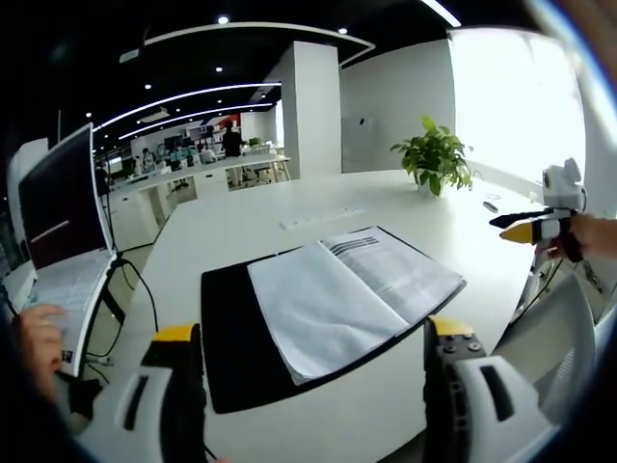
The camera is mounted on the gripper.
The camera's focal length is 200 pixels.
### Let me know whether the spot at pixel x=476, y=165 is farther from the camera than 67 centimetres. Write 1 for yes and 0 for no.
1

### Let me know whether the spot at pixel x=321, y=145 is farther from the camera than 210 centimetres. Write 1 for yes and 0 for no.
1

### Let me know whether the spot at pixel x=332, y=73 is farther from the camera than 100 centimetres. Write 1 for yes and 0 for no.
1

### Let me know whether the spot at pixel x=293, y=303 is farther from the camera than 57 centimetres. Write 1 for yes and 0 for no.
0

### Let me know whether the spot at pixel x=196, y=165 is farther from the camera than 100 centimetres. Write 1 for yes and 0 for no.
1

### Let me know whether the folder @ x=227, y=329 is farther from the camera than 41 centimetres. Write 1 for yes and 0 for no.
0

